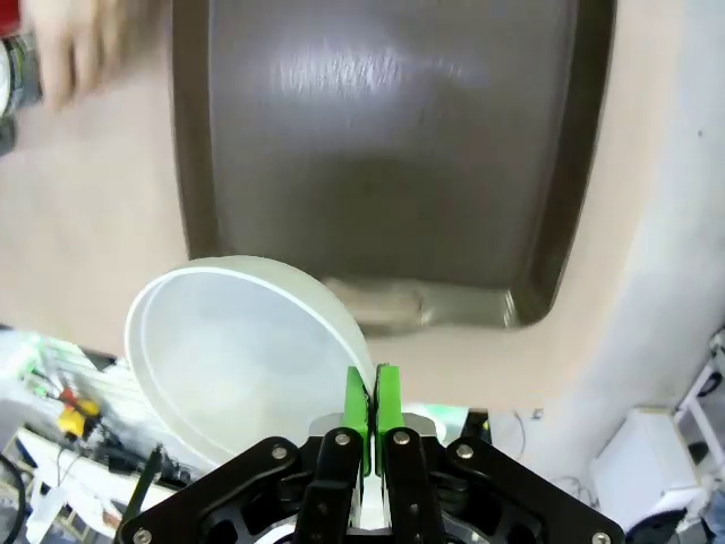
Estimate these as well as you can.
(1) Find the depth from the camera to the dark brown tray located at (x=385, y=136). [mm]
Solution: about 267 mm
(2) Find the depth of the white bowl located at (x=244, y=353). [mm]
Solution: about 169 mm
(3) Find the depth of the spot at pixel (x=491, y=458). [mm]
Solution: about 101 mm
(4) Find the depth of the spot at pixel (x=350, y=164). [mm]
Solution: about 281 mm
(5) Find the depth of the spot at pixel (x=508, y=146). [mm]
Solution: about 261 mm
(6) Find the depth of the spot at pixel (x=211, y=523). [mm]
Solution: about 79 mm
